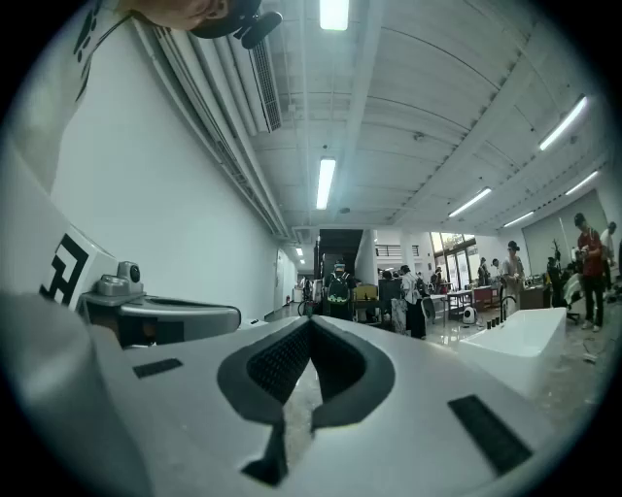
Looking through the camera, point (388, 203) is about 114.3 in away.
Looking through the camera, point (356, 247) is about 173.9 in away.
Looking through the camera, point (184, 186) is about 41.4 in away.
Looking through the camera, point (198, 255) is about 51.0 in away.
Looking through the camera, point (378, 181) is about 89.0 in away.
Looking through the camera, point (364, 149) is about 65.9 in away.
